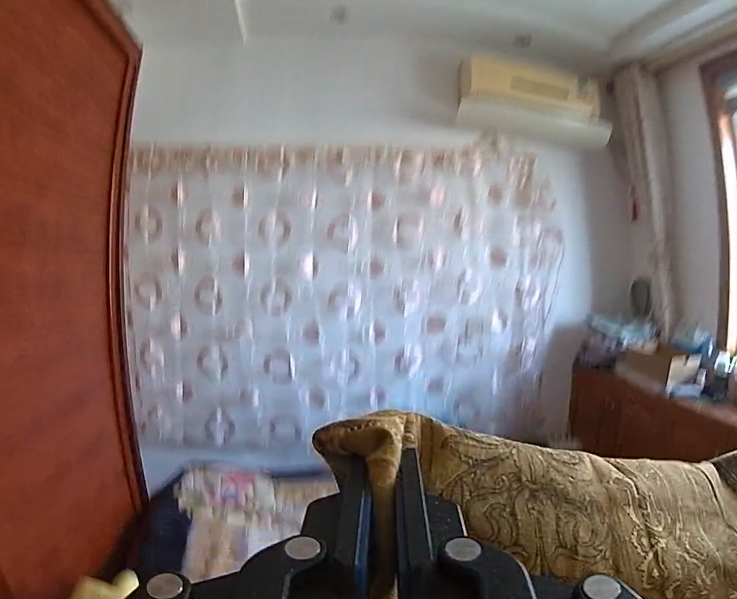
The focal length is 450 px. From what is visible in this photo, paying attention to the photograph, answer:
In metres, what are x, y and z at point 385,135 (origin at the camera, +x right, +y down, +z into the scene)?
(0.077, -0.795, 2.067)

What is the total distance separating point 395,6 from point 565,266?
1607mm

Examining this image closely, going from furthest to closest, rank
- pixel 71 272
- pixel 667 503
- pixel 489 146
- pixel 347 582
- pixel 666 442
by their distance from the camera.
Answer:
pixel 489 146
pixel 666 442
pixel 71 272
pixel 667 503
pixel 347 582

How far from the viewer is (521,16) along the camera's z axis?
6.029 ft

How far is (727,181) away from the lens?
1565 mm

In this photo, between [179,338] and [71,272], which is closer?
[71,272]

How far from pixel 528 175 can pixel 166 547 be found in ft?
7.310

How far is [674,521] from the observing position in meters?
0.133

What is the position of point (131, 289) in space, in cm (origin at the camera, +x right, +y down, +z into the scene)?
(-110.5, -7.4, 188.4)

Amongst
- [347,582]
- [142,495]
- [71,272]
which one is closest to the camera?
[347,582]

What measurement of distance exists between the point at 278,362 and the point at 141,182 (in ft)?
3.563

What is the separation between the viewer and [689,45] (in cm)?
155.5

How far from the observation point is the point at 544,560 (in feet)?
0.414

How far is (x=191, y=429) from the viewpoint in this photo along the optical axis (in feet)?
6.470

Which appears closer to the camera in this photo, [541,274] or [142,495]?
[142,495]

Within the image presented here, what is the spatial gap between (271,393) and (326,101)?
142.2cm

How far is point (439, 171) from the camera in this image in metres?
2.106

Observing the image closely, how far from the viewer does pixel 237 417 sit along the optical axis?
2.010 m

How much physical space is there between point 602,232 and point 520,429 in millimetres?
1195

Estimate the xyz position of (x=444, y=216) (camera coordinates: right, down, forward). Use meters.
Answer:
(0.361, -0.403, 2.119)

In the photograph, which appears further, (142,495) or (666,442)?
(666,442)

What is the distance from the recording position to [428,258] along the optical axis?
83.54 inches

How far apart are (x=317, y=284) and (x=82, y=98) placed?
54.92 inches
